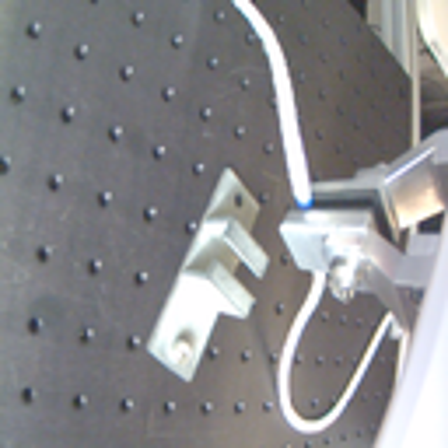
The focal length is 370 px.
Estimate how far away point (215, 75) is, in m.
0.215
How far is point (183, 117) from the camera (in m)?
0.201
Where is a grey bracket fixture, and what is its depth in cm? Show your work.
Position in the image: (204, 288)
Edge pixels: (182, 263), (246, 291)
Apparent size = sqrt((246 - 182)^2 + (291 - 263)^2) = 70 px
Physical size ≈ 3.7 cm
Distance = focal length * physical size / apparent size = 370 * 3.7 / 70 = 19.6 cm
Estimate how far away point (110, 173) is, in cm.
17.5
